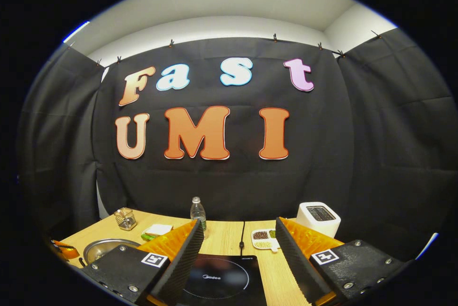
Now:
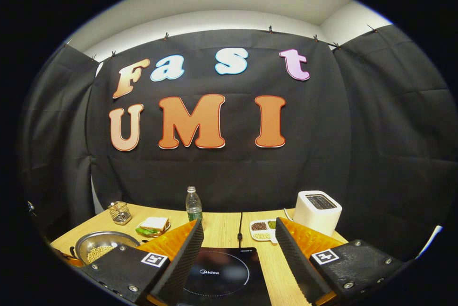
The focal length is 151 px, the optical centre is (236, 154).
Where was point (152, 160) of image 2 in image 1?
[157, 169]
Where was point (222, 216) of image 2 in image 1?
[225, 225]
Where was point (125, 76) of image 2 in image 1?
[131, 83]
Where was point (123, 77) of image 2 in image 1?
[129, 84]
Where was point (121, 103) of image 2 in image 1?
[127, 111]
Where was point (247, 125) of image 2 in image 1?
[251, 137]
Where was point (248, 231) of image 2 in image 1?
[250, 240]
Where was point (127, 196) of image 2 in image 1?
[133, 203]
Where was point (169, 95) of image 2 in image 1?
[175, 105]
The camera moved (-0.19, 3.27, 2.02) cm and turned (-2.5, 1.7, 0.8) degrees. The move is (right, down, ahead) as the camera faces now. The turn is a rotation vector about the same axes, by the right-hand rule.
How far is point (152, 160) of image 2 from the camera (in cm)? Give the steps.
In image 1: (157, 169)
Lens distortion: too large to triangulate
Depth ≈ 75.1 cm
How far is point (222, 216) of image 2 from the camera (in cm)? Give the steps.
In image 1: (225, 225)
Lens distortion: too large to triangulate
Depth ≈ 67.2 cm
